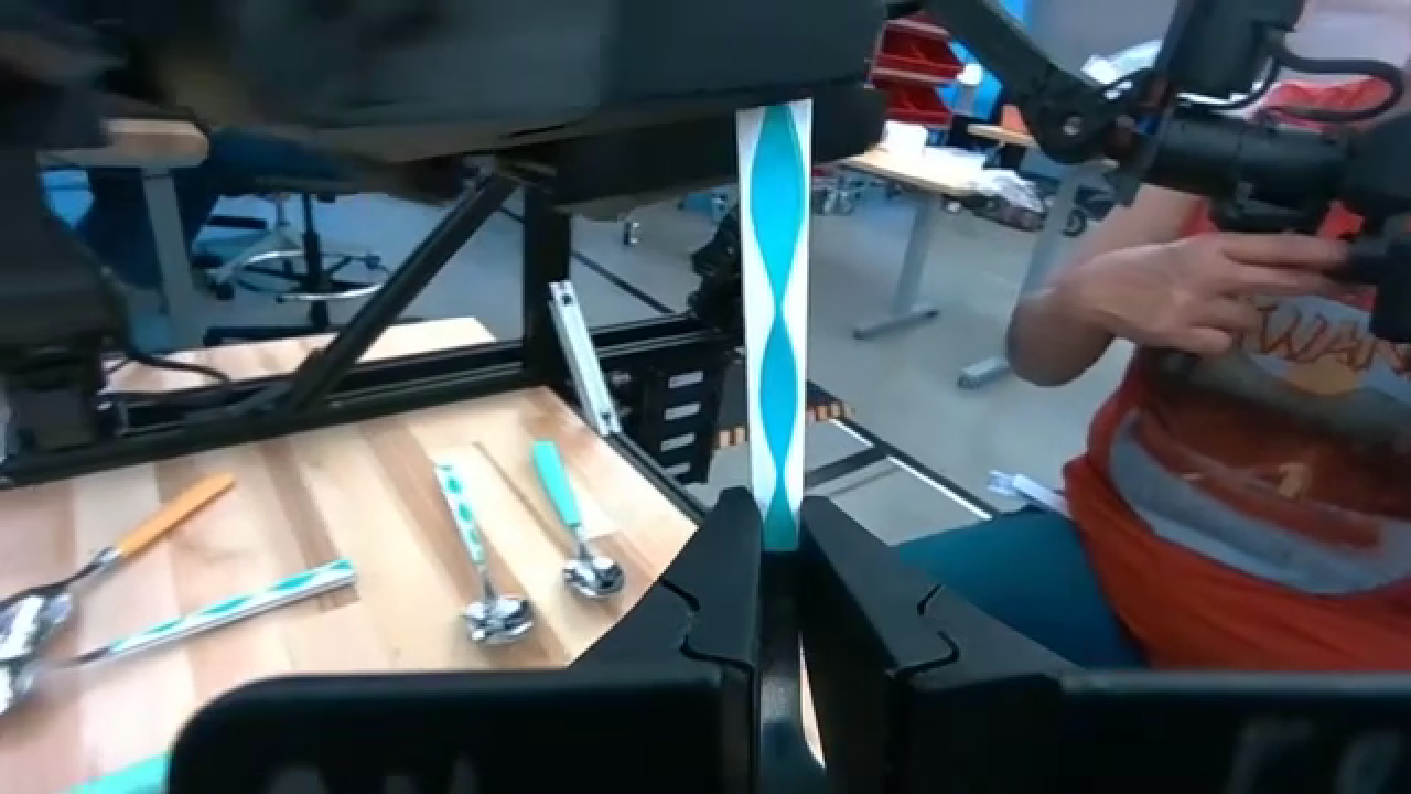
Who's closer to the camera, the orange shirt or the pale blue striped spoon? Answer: the pale blue striped spoon
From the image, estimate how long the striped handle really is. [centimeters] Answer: 5.9 cm
